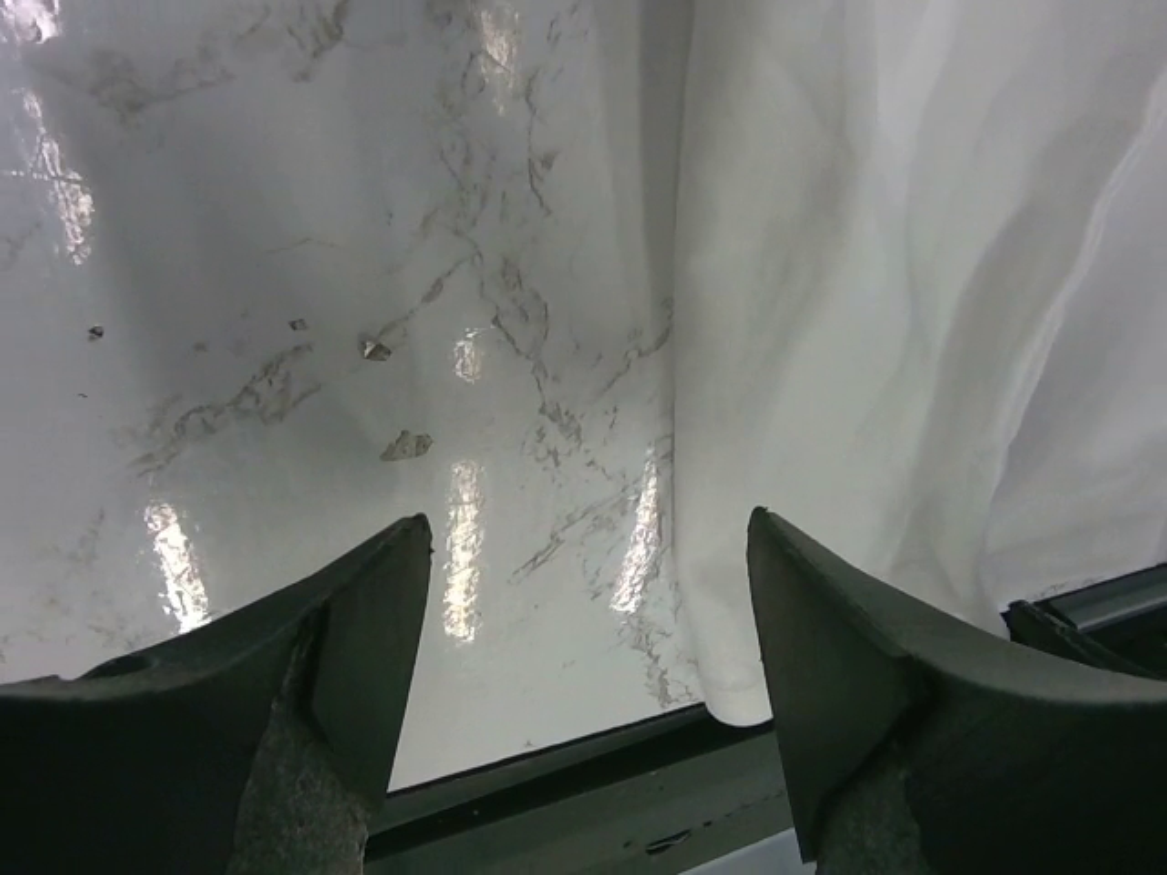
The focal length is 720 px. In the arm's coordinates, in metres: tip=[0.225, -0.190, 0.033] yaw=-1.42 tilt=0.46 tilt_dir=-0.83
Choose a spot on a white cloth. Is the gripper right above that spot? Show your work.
White cloth: at (905, 168)
Spot straight below the gripper: (543, 457)
Offset right in the picture ≈ 0.087 m
Offset up in the picture ≈ 0.059 m
Picture right, in the arm's axes = (cos(yaw), sin(yaw)) = (cos(-1.42), sin(-1.42)) = (0.150, -0.989)
Picture up, in the arm's axes = (-sin(yaw), cos(yaw)) = (0.989, 0.150)
Move = offset right × picture right + offset up × picture up = 0.087 × (0.150, -0.989) + 0.059 × (0.989, 0.150) = (0.071, -0.077) m
Goal = tip + move = (0.225, -0.190) + (0.071, -0.077) = (0.296, -0.267) m
Distance to move = √(0.071² + (-0.077)²) = 0.105 m
Lined up (within 0.02 m)? 0.105 ≥ 0.02, so no
